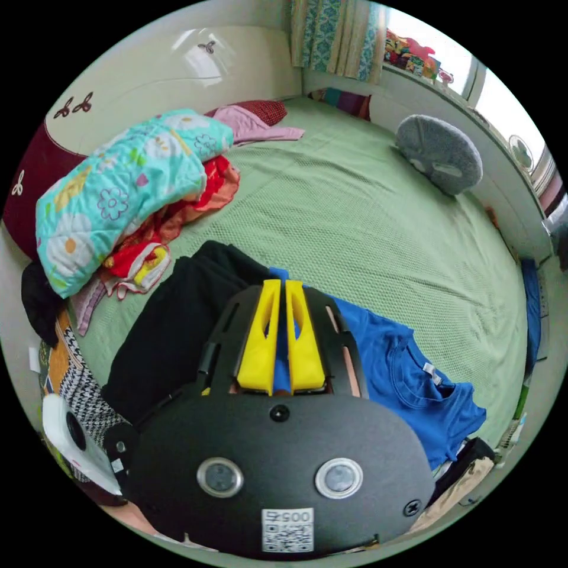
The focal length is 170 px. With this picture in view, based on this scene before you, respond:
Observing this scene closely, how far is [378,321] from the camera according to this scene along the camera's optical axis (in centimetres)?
23.7

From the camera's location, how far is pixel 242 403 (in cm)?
4.7

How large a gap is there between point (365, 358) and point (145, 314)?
312 millimetres

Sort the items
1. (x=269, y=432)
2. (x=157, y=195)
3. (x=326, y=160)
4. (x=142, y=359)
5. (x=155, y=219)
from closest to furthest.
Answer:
(x=269, y=432) → (x=142, y=359) → (x=157, y=195) → (x=155, y=219) → (x=326, y=160)

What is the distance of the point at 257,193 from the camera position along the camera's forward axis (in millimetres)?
348

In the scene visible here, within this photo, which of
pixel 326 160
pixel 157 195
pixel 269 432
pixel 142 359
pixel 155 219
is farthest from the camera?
pixel 326 160

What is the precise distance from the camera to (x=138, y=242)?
26.2cm

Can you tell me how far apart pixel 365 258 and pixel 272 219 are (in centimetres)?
19.9

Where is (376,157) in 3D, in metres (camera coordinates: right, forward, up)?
(0.339, 0.431, 0.470)

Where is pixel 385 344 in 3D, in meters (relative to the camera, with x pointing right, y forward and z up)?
(0.162, 0.222, -0.088)

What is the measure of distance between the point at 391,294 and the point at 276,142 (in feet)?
1.85

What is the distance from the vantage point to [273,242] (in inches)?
11.90

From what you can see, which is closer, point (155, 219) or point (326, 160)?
point (155, 219)

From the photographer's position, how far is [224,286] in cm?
21.5

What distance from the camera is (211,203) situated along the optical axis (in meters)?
0.33

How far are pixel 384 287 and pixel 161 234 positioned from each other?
46.2 cm

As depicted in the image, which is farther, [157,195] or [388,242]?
[388,242]

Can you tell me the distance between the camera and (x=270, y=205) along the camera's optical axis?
0.33 metres

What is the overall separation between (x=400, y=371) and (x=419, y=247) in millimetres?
282

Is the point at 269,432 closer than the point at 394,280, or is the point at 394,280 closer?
the point at 269,432

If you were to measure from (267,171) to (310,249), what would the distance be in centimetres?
26.7

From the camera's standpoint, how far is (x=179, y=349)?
0.595 feet

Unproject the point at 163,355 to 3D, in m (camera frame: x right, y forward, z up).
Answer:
(-0.155, 0.173, -0.089)
